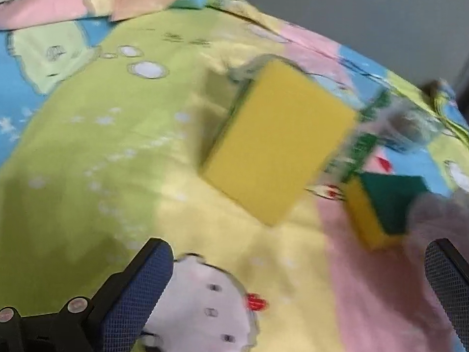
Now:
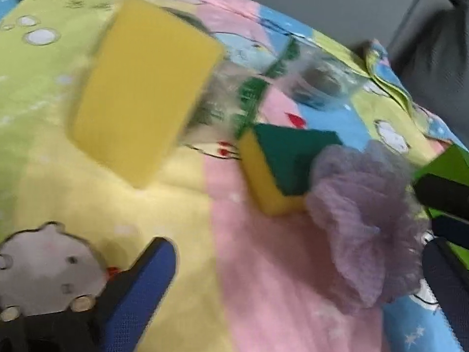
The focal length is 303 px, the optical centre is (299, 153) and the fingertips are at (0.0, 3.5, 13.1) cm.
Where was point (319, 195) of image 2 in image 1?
[414, 236]
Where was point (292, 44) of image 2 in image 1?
[383, 94]
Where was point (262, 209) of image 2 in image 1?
[367, 245]
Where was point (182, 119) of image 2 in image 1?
[314, 169]
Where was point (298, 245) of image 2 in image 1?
[392, 276]
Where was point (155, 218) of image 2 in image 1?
[284, 252]
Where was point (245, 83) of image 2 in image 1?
[360, 137]
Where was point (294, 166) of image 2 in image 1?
[394, 210]
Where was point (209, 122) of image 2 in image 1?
[328, 170]
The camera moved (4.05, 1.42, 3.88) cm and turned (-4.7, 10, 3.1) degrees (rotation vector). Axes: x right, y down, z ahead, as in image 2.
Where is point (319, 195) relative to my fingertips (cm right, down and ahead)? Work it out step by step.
Match in image 1: (414, 236)
Lens distortion: too large to triangulate
Depth ≈ 17.3 cm
Right of the camera = (x − centre x) × depth ÷ focal length = (319 − 299) × 17.3 ÷ 303 = 1.1 cm
Down from the camera = (y − centre y) × depth ÷ focal length = (195 − 153) × 17.3 ÷ 303 = 2.4 cm
Offset = (right, down, depth) − fingertips = (1.1, 2.4, 17.3) − (0.0, 3.5, 13.1) = (1.1, -1.1, 4.2) cm
Between the fingers? no
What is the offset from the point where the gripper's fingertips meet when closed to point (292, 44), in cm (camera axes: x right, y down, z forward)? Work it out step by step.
Match in image 1: (383, 94)
Lens distortion: too large to triangulate
Depth ≈ 30.8 cm
Right of the camera ≈ -0.7 cm
Down from the camera ≈ -11.6 cm
Offset = (right, down, depth) − fingertips = (-0.7, -11.6, 30.8) − (0.0, 3.5, 13.1) = (-0.7, -15.1, 17.7) cm
Between the fingers? no
